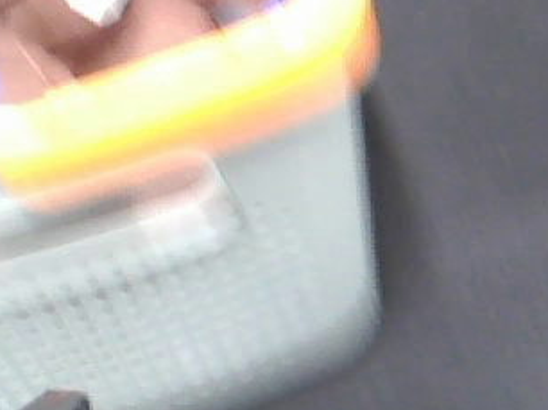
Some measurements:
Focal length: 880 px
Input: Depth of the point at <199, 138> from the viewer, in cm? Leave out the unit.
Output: 31.4
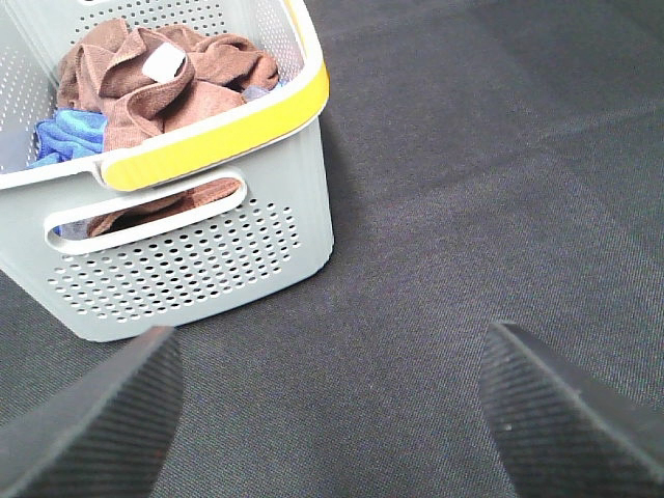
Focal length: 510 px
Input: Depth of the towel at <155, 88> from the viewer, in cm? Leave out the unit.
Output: 43.7
